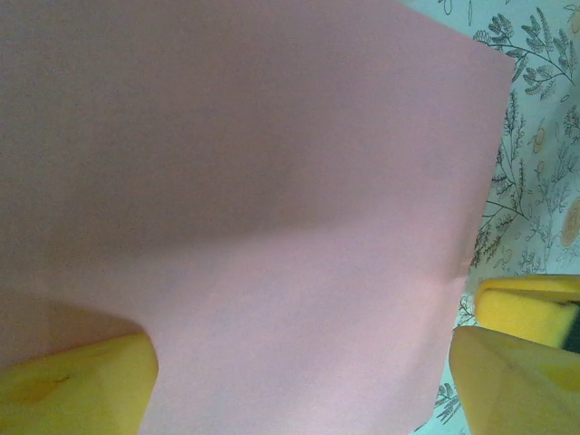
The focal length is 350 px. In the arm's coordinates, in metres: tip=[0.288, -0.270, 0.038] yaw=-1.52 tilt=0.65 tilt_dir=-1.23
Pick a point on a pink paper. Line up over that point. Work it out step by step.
Pink paper: at (250, 178)
Where the gripper would land: (257, 312)
Gap right in the picture ≈ -0.001 m
Gap up in the picture ≈ 0.043 m
Picture right, in the arm's axes = (cos(yaw), sin(yaw)) = (cos(-1.52), sin(-1.52)) = (0.051, -0.999)
Picture up, in the arm's axes = (-sin(yaw), cos(yaw)) = (0.999, 0.051)
Move = gap right * picture right + gap up * picture up = -0.001 * (0.051, -0.999) + 0.043 * (0.999, 0.051) = (0.043, 0.003) m
Goal = tip + move = (0.288, -0.270) + (0.043, 0.003) = (0.331, -0.267) m
Distance to move = sqrt(0.043^2 + 0.003^2) = 0.043 m
Already lined up (within 0.02 m)? 0.043 >= 0.02, so no
